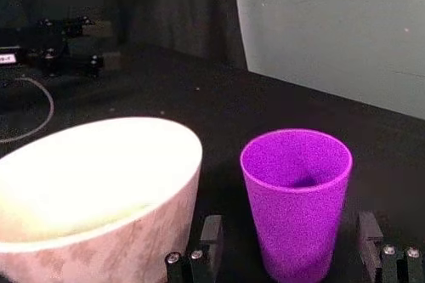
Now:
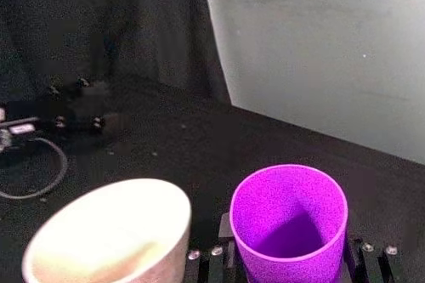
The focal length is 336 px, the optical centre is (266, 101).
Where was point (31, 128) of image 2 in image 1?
[13, 60]
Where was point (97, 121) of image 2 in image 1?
[94, 58]
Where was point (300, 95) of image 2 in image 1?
[327, 77]
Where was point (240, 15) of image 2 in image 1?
out of view
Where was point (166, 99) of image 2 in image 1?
[179, 63]
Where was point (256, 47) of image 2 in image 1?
[281, 22]
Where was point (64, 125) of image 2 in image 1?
[52, 57]
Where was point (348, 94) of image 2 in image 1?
[384, 76]
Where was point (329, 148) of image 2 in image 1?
[373, 117]
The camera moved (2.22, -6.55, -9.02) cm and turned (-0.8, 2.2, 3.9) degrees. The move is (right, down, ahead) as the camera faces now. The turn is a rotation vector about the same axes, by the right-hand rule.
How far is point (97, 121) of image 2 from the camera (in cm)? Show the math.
Match in image 1: (94, 58)
Lens distortion: small
Without the rotation = (94, 58) rotated by (0.8, -2.2, -3.9) degrees = (74, 65)
Shift in y = 65 - 121 = -56 px
Pixels from centre = 65 - 101 = -36 px
Depth = (focal length * move down - pixels from centre * move ahead) / shift = (336 * (-6.55) - (-36) * (-9.02)) / (-56) = (-2200.8 - 324.72) / (-56) = -2525.52 / (-56) = 45.1 cm
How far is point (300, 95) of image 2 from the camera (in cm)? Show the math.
Match in image 1: (327, 77)
Lens distortion: small
Without the rotation = (327, 77) rotated by (0.8, -2.2, -3.9) degrees = (312, 69)
Shift in y = 69 - 95 = -26 px
Pixels from centre = 69 - 101 = -32 px
Depth = (focal length * move down - pixels from centre * move ahead) / shift = (336 * (-6.55) - (-32) * (-9.02)) / (-26) = (-2200.8 - 288.64) / (-26) = -2489.44 / (-26) = 95.7 cm
